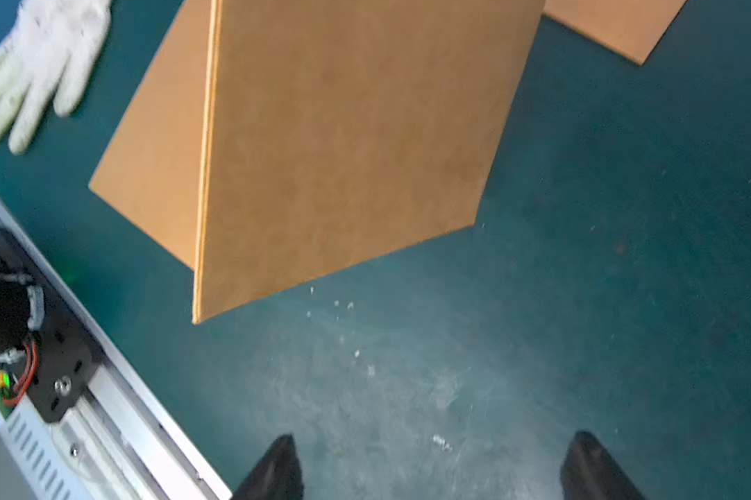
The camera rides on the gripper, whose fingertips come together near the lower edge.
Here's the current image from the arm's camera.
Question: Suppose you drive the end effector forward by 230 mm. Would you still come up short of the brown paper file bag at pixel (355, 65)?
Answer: no

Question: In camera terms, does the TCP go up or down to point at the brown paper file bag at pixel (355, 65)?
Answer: Shift up.

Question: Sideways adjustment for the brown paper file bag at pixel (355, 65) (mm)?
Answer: Approximately 26 mm to the left.

